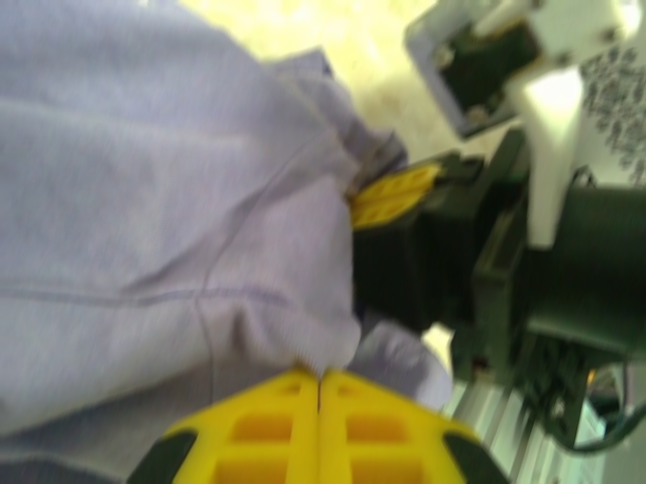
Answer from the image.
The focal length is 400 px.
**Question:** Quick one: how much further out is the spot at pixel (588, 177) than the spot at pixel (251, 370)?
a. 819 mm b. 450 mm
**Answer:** b. 450 mm

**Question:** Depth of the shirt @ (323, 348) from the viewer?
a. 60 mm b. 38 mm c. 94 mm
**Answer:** c. 94 mm

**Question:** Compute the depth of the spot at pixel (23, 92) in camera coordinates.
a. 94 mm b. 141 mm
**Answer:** a. 94 mm

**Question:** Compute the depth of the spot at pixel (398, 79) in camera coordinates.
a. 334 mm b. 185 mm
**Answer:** a. 334 mm

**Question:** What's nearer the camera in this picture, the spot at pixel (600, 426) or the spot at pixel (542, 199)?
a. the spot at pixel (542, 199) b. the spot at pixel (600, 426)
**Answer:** a. the spot at pixel (542, 199)

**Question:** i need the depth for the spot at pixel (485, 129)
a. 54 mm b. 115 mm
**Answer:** b. 115 mm

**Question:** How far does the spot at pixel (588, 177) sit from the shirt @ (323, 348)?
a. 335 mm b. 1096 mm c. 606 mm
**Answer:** c. 606 mm

